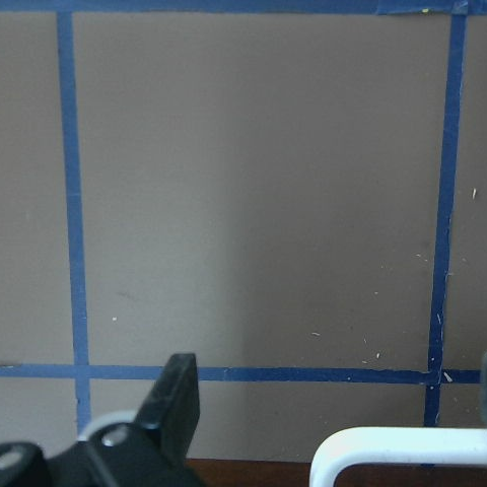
Looking down from my wrist, is the handle at (408, 437) off to my left? Return JSON. -> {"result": false}
Forward gap along the gripper's axis between gripper tips and the handle at (408, 437)? I need it in centimeters. Return JSON. -> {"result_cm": 0.7}
In the gripper's own coordinates, how far up or down is the handle at (408, 437) from its approach axis? I need it in centimeters. Return JSON. Use signs: + is up. -> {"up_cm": -3.5}
